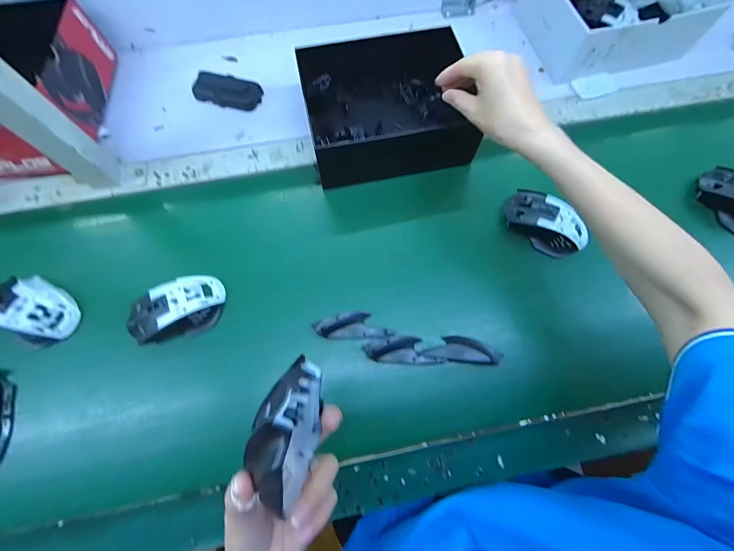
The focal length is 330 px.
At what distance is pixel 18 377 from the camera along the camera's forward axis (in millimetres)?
406

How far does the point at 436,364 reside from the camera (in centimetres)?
40.3

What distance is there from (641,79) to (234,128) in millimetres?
672

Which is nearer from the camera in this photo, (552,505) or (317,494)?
(317,494)

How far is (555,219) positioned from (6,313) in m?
0.688

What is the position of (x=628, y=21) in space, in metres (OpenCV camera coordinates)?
(0.411, -0.398, 0.511)

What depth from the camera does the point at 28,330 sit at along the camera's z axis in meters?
0.387

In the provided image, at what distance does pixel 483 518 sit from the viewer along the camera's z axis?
0.907ft

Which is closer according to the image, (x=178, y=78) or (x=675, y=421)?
(x=675, y=421)

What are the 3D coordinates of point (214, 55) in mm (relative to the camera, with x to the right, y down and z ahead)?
(-266, -384, 569)

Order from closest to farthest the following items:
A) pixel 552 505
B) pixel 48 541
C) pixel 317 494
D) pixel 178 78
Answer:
pixel 317 494
pixel 552 505
pixel 48 541
pixel 178 78

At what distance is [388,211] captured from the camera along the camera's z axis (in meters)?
0.509

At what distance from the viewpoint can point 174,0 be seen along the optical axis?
53.6 cm

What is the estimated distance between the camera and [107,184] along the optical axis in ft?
1.565

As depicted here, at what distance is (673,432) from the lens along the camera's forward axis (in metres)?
0.238

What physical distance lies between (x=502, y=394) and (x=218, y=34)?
2.448 ft

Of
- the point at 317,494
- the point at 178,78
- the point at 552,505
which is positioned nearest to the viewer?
the point at 317,494

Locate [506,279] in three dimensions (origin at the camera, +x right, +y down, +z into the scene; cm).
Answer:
(20.1, 0.5, 47.1)

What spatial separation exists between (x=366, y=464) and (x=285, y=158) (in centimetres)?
43.1

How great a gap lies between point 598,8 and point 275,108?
21.18 inches

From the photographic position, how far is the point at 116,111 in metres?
0.516

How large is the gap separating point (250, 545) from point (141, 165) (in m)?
0.506

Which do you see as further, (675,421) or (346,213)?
(346,213)
